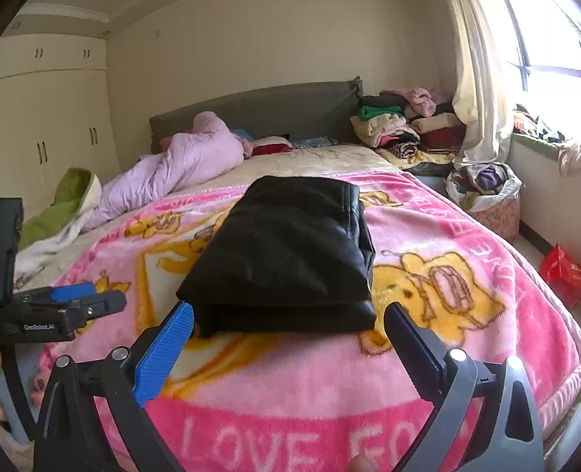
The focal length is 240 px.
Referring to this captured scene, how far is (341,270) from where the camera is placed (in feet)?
0.665

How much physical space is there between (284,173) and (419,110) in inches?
47.09

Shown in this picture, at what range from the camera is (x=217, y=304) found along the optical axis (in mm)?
249

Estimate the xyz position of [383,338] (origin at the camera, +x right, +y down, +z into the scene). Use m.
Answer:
(0.096, 0.106, 0.215)

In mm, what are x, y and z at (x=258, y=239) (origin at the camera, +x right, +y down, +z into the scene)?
(-36, 3, 263)

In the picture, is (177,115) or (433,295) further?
(177,115)

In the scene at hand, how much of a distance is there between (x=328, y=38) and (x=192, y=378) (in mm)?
2624

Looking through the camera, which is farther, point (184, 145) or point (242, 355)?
point (184, 145)

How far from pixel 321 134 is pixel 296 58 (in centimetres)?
87.2

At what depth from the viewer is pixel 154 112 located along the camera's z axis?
81.42 inches

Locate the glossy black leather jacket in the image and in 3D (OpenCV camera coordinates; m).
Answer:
[287, 251], at (-0.003, 0.015, 0.238)

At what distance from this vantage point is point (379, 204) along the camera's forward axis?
57.0 centimetres

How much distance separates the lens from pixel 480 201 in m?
1.020

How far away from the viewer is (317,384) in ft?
0.611

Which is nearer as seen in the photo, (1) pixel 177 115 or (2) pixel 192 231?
(2) pixel 192 231

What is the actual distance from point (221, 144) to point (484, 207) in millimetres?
1536

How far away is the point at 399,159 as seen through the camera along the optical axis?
56.85 inches

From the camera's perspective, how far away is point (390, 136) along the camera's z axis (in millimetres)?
1464
